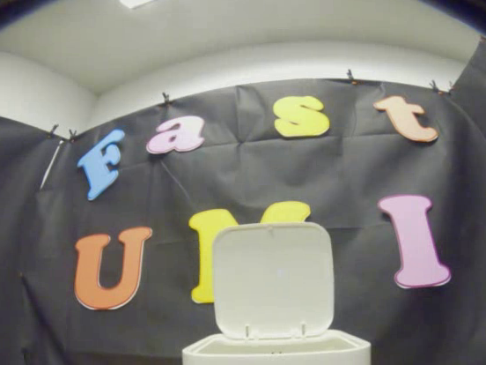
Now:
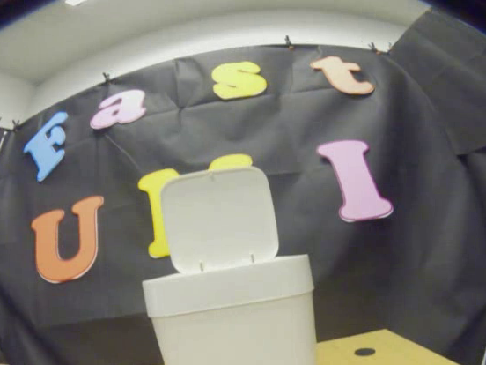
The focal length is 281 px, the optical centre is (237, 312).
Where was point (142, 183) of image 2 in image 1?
[193, 221]
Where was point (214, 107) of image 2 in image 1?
[274, 144]
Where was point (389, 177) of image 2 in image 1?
[449, 239]
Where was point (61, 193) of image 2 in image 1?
[109, 216]
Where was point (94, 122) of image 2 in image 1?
[150, 146]
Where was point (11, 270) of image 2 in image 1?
[47, 286]
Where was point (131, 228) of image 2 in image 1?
[177, 268]
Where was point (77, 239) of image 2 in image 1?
[119, 269]
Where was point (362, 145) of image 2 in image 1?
[424, 201]
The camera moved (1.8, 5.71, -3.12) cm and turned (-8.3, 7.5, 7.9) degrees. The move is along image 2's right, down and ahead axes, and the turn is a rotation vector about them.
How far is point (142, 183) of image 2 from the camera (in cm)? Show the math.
In image 1: (193, 221)
Lens distortion: too large to triangulate
Depth ≈ 74.4 cm
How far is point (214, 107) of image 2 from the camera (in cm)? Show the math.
In image 1: (274, 144)
Lens distortion: too large to triangulate
Depth ≈ 70.0 cm
